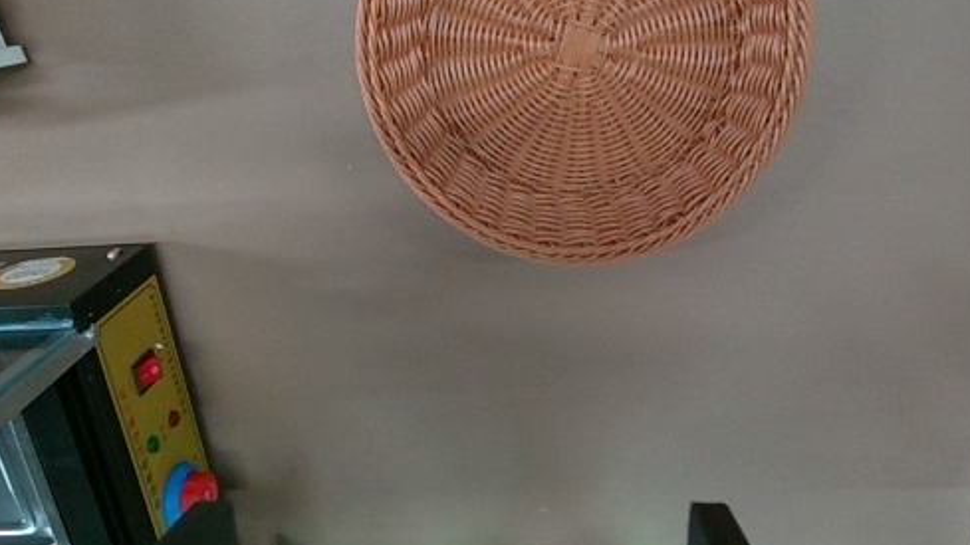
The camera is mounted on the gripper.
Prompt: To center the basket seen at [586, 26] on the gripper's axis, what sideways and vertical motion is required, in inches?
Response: Right: 2.2 inches, up: 6.1 inches.

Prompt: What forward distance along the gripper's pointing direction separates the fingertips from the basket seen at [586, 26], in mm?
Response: 400 millimeters.

